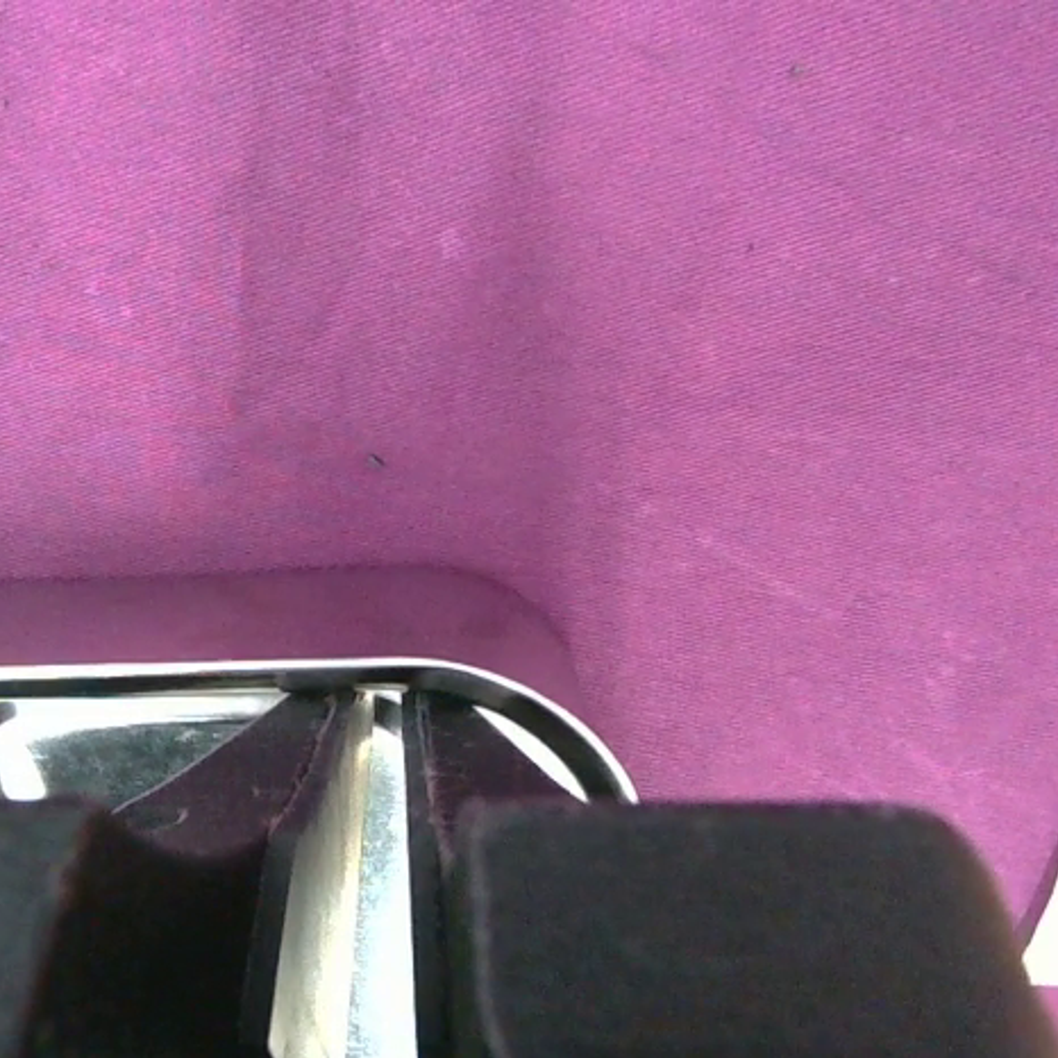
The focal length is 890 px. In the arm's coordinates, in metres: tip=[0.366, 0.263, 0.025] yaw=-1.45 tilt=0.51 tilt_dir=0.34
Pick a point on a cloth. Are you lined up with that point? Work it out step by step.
Cloth: pixel (720, 328)
Going straight down, the gripper lands at: (391, 641)
Gap right in the image ≈ 0.049 m
Gap up in the image ≈ 0.055 m
Image right, in the arm's axes = (cos(yaw), sin(yaw)) = (cos(-1.45), sin(-1.45)) = (0.121, -0.993)
Image up, in the arm's axes = (-sin(yaw), cos(yaw)) = (0.993, 0.121)
Move = gap right × image right + gap up × image up = 0.049 × (0.121, -0.993) + 0.055 × (0.993, 0.121) = (0.061, -0.042) m
Target = tip + move = (0.366, 0.263) + (0.061, -0.042) = (0.427, 0.221) m
Length of the move = √(0.061² + (-0.042)²) = 0.074 m
Lined up (within 0.02 m)? 0.074 ≥ 0.02, so no
